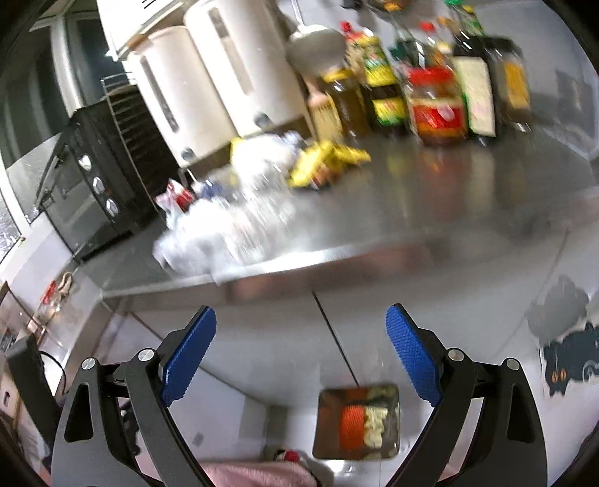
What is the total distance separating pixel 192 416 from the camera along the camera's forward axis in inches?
16.32

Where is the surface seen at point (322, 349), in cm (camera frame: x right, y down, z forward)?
(3.8, 16.2, 33.5)

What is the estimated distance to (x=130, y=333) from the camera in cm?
33.4

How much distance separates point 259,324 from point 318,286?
0.151 m

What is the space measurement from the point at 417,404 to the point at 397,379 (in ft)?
1.139

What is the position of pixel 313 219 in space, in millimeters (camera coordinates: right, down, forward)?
(14, -26, 226)

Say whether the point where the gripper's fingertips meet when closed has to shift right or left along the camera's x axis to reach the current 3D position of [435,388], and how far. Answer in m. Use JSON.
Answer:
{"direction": "right", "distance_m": 0.044}

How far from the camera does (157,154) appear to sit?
0.491 meters

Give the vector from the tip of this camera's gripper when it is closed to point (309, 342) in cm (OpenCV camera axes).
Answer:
(1.4, 10.8, 19.5)

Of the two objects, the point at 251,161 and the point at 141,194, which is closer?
the point at 251,161

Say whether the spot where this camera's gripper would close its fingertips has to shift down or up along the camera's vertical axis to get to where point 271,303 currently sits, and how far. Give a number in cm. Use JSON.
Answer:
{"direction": "down", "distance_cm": 3.0}

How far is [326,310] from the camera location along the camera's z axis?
0.863 ft

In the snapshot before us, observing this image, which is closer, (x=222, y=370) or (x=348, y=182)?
(x=348, y=182)

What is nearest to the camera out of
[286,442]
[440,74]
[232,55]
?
[440,74]

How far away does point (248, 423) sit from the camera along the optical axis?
0.590 meters

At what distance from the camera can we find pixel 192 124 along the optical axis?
38.5cm

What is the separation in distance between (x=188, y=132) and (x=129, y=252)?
27.1 centimetres

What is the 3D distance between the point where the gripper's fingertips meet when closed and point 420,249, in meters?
0.101

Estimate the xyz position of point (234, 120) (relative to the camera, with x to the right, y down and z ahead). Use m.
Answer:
(-0.129, -0.253, 0.402)

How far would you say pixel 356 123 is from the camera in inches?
15.14

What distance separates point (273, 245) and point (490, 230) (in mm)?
183

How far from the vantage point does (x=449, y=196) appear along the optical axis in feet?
0.587

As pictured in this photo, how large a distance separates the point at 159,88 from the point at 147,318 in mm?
451

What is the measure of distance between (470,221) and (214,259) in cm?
22.2

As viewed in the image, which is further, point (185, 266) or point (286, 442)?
point (286, 442)

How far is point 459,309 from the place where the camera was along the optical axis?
245mm

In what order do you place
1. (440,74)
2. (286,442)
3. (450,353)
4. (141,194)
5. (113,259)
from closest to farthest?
(450,353) < (440,74) < (113,259) < (141,194) < (286,442)
